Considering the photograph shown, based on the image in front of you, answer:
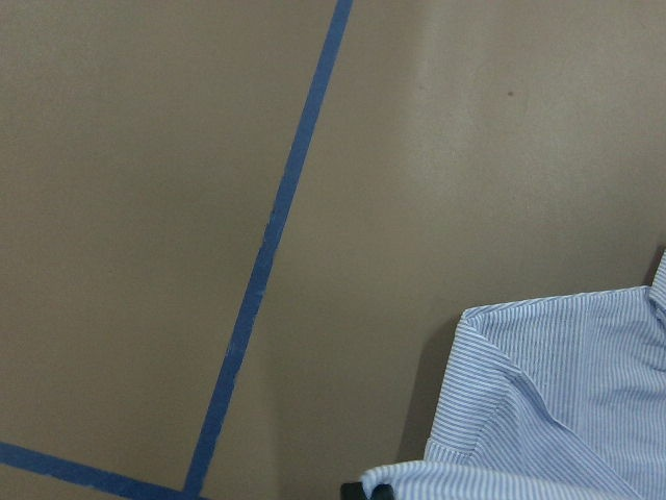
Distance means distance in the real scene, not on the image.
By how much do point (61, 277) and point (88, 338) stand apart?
37 millimetres

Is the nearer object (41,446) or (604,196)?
(41,446)

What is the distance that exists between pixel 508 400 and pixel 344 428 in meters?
0.09

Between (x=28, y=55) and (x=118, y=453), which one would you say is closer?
(x=118, y=453)

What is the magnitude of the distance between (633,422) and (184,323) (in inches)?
10.38

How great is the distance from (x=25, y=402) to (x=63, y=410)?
0.02 m

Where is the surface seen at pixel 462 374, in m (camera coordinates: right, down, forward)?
(0.070, 0.066, 0.264)

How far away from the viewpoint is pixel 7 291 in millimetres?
260

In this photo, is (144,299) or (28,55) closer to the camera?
(144,299)

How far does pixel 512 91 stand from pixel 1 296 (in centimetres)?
32.7

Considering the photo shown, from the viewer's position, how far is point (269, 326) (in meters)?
0.27

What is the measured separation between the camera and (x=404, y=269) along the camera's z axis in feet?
0.93

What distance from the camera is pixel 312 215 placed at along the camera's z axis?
0.28 meters

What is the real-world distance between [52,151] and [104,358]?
0.12 metres

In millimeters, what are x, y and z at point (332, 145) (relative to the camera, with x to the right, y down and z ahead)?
(-1, -66, 295)

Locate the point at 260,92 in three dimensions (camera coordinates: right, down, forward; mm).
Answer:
(-45, -99, 297)

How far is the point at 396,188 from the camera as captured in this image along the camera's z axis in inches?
11.55

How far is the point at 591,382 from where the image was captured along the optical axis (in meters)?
0.28

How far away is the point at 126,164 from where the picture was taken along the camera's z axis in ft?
0.92

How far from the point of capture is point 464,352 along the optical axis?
10.42 inches

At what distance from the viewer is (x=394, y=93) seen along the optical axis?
0.31 meters
